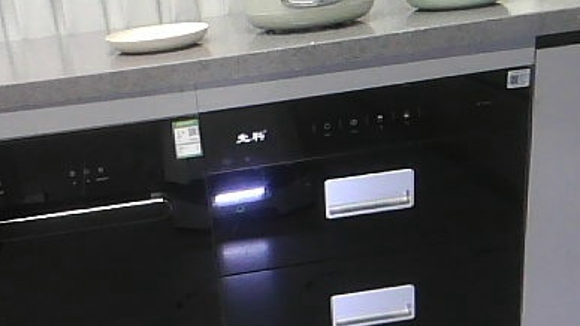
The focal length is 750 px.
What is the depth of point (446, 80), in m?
1.28
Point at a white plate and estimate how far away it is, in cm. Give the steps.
Pixel: (157, 38)
Endpoints: (110, 44), (205, 32)
Size in pixels = √((205 − 110)² + (44 − 32)²) = 96 px
Physical size ≈ 17.0 cm
Distance from the camera = focal length × physical size ÷ size in pixels = 750 × 17.0 ÷ 96 = 132.8 cm
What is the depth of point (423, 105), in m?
1.29
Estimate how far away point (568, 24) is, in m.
1.25
